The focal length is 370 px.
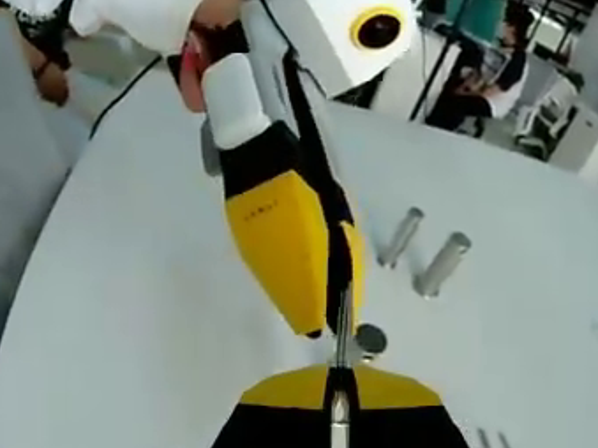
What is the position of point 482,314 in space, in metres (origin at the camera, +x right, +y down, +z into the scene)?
(0.168, 0.086, 0.310)

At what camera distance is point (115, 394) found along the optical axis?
180 mm

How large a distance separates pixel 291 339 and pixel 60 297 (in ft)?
0.526

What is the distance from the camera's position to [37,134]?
264mm

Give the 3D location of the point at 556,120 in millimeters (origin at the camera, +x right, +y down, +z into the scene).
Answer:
(2292, -897, 2683)

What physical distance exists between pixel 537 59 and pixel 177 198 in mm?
2940

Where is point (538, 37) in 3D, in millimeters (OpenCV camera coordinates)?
(3630, -2803, 4331)

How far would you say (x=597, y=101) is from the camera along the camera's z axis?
3.719m

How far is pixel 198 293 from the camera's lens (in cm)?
25.2

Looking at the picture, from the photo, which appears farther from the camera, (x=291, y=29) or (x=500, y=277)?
(x=500, y=277)

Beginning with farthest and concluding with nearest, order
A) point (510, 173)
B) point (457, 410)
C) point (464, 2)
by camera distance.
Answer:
point (464, 2)
point (510, 173)
point (457, 410)

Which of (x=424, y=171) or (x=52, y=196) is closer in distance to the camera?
(x=52, y=196)

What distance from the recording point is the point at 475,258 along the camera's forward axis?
1.227 ft

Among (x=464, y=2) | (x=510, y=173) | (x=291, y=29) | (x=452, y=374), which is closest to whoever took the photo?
(x=291, y=29)

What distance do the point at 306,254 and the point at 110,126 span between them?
1.147 feet

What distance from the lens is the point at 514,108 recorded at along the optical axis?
215.0cm

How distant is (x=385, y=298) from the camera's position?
29.7 cm

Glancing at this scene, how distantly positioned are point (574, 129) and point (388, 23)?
3.428 m

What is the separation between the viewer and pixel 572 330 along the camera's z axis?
12.75 inches

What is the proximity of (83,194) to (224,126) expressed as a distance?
225mm

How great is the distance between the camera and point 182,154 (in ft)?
1.199

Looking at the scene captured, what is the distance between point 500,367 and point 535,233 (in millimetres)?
277

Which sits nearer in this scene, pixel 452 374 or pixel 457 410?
pixel 457 410
